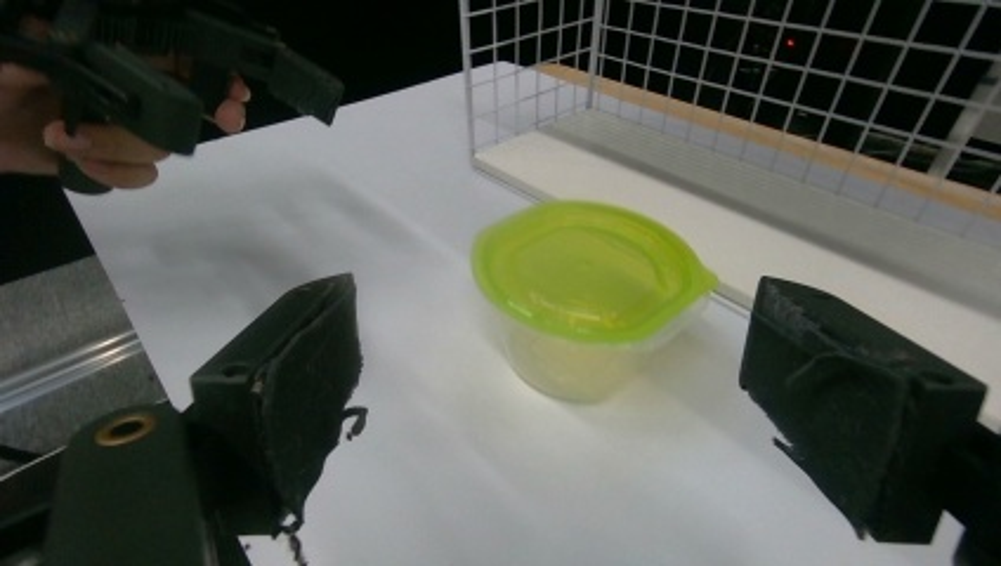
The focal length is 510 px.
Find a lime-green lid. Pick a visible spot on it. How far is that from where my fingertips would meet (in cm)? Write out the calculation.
Where the fingertips would meet: pixel (539, 322), depth ≈ 11.2 cm
Lime-green lid: pixel (586, 270), depth ≈ 24.9 cm
Forward = object depth - fingertip depth = 24.9 - 11.2 = 13.7 cm
Right of the fingertips ≈ 3.4 cm
Down from the fingertips ≈ -1.5 cm
Total distance = sqrt(forward^2 + right^2 + down^2) = sqrt(13.7^2 + 3.4^2 + (-1.5)^2) = 14.2 cm
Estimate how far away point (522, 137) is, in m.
0.46
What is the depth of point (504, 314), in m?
0.22
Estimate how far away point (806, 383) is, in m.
0.08
